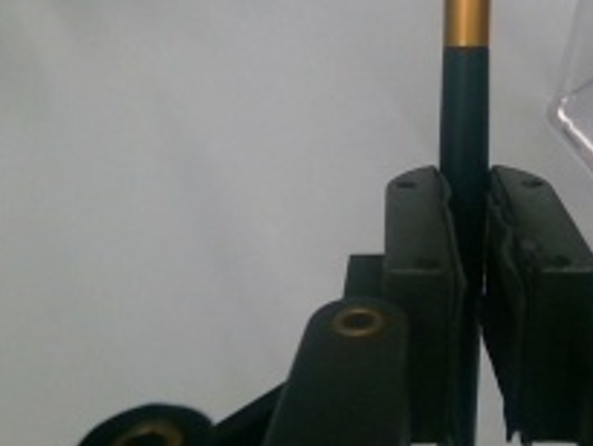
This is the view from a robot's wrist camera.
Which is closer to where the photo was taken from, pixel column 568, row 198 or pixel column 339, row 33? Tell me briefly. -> Pixel column 568, row 198, I think.
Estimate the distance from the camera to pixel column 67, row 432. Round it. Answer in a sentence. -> That's 24 centimeters.
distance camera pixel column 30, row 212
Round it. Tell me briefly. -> 27 centimeters from the camera.
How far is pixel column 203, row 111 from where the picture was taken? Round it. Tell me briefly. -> Roughly 27 centimeters.
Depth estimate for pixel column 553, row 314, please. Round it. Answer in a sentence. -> The depth is 7 centimeters.
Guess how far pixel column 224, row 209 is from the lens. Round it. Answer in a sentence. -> The depth is 25 centimeters.
